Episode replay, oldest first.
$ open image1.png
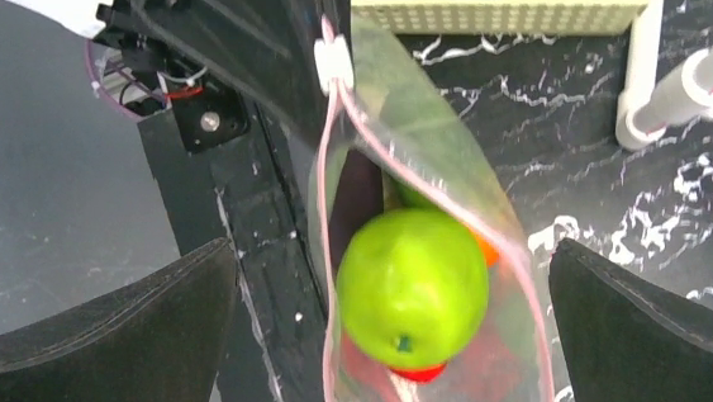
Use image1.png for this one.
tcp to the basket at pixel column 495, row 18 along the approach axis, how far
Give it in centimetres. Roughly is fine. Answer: 34
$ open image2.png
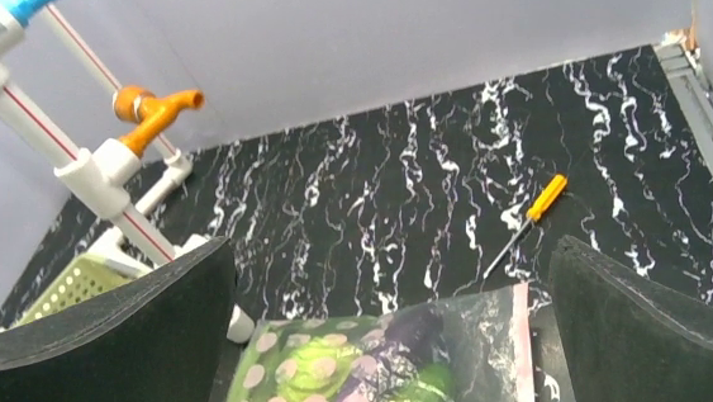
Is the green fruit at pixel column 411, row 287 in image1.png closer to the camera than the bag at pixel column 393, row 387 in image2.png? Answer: Yes
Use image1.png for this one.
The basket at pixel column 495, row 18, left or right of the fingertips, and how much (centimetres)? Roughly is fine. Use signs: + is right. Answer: +9
